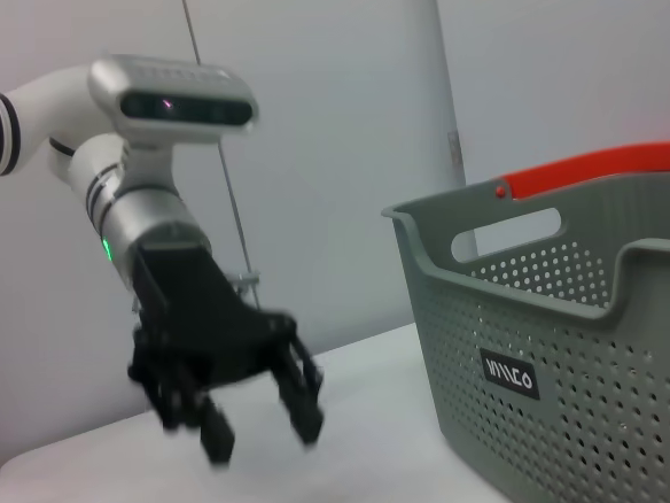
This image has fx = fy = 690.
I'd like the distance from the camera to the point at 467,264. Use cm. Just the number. 60.3
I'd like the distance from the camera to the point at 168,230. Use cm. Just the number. 47.3
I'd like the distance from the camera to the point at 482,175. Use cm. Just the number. 88.7
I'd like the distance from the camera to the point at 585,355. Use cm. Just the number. 34.5
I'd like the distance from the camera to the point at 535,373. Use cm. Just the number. 38.9
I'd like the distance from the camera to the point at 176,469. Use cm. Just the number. 63.3
